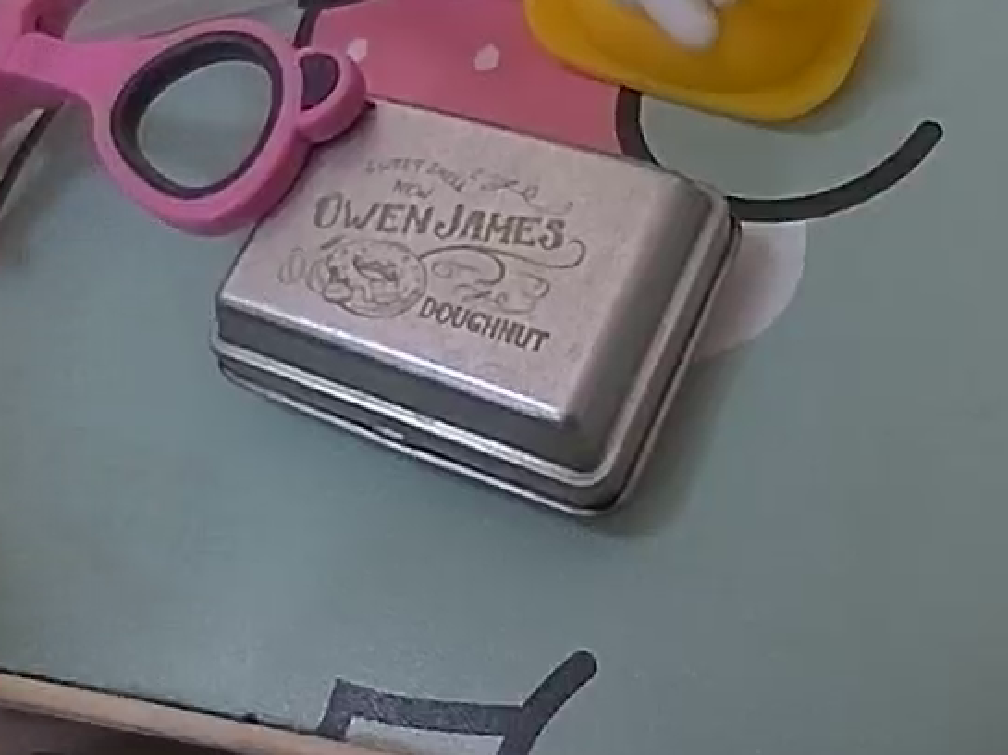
Splitting the image with a vertical line between the scissors and the yellow duck toy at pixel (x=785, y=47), is the yellow duck toy in the right or left part?
A) left B) right
B
If the scissors stays put and the yellow duck toy is nudged sideways toward it, is the yellow duck toy nudged left or right?
A) right B) left
B
